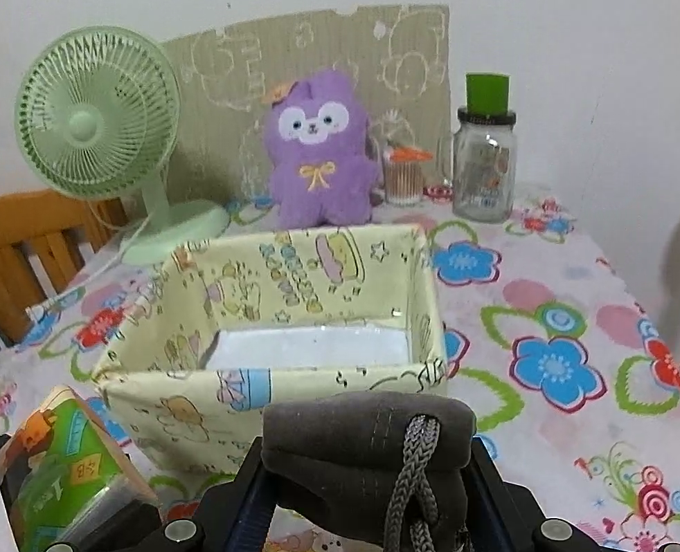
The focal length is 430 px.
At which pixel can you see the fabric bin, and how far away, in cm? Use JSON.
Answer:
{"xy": [274, 351], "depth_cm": 34.5}

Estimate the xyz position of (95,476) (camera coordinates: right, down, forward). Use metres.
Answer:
(-0.078, 0.059, 0.106)

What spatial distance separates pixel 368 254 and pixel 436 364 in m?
0.146

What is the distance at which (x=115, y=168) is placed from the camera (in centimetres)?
43.6

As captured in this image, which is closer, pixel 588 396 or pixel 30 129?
pixel 588 396

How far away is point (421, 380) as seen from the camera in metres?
0.188

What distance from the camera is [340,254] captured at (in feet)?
1.063

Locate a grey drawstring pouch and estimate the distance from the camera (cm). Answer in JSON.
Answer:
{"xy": [368, 454], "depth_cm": 8.7}

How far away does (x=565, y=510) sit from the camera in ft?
0.659

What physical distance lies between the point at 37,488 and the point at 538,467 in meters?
0.269

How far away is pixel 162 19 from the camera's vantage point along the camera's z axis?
0.524m

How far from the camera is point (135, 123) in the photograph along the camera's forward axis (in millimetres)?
410

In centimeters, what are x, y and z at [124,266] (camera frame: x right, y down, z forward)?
(-30.2, -2.2, 54.7)

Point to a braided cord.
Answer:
(409, 530)

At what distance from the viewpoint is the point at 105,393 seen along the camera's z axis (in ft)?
0.674

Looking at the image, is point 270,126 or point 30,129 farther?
point 270,126

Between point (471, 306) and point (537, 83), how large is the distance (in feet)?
1.302

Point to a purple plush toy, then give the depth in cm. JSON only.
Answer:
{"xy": [319, 150], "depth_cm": 51.6}

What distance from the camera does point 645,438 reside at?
0.230 metres

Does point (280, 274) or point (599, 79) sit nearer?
point (280, 274)

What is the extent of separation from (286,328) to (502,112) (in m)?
0.349
